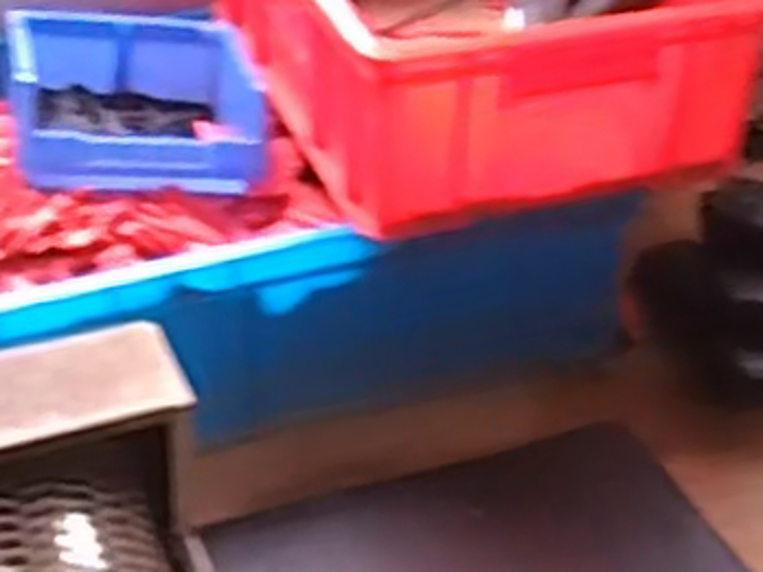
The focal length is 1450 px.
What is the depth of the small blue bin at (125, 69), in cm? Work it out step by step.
Edge pixels: (7, 98), (266, 108)
True span ≈ 19.3 cm
Span in pixels = √((266 - 7)² + (108 - 98)²) = 259 px
Depth = focal length · true span / span in pixels = 1450 · 19.3 / 259 = 108.1 cm
